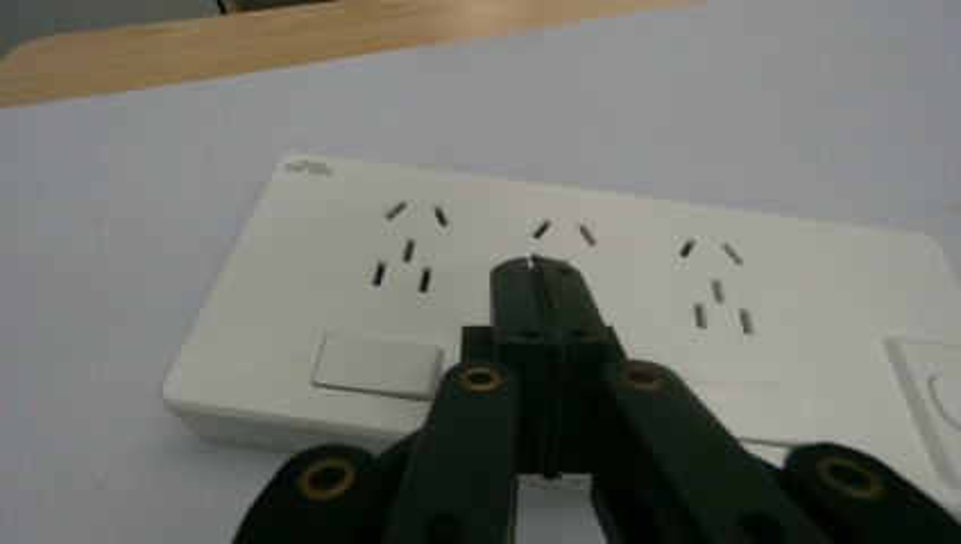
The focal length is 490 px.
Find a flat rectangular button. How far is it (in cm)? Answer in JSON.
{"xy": [377, 366], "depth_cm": 11.8}
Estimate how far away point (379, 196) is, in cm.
15.2
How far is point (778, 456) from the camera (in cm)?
11.0
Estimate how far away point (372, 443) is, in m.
0.115
